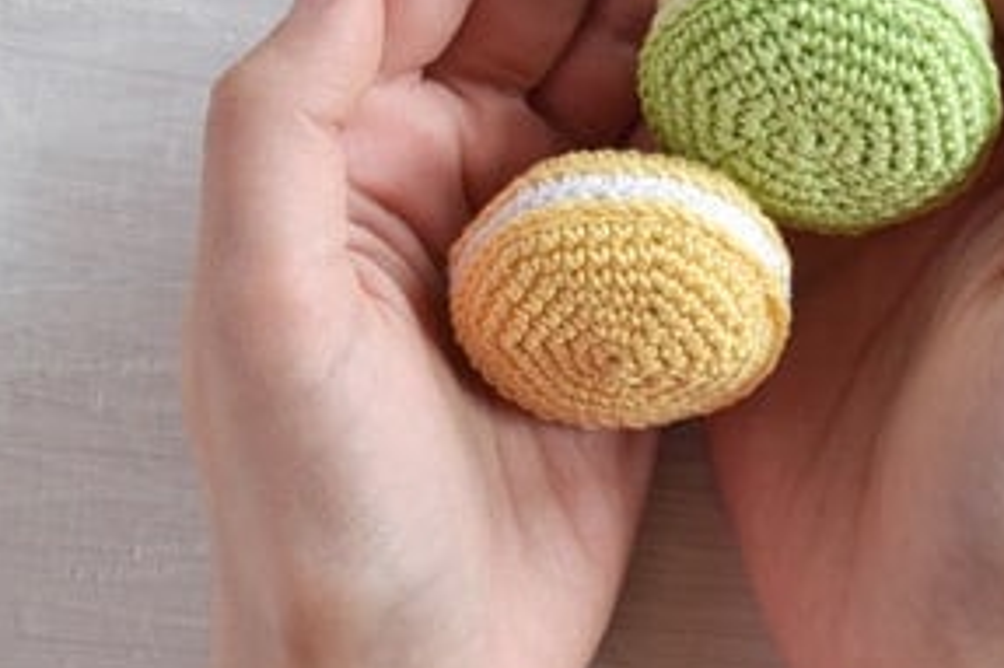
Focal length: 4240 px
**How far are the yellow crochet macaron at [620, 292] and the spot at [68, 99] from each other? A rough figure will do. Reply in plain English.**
Looks like 117 millimetres.

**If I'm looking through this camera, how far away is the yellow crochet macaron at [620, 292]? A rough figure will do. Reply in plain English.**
I'd say 547 millimetres.

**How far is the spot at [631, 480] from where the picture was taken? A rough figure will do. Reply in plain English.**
Around 599 millimetres.

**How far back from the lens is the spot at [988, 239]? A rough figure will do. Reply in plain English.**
It's about 590 millimetres away.

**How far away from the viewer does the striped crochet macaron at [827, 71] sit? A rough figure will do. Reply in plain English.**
Maybe 554 millimetres.

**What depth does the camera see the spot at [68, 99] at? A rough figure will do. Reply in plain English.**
621 millimetres.

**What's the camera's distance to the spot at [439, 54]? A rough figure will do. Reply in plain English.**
It's roughly 595 millimetres from the lens.

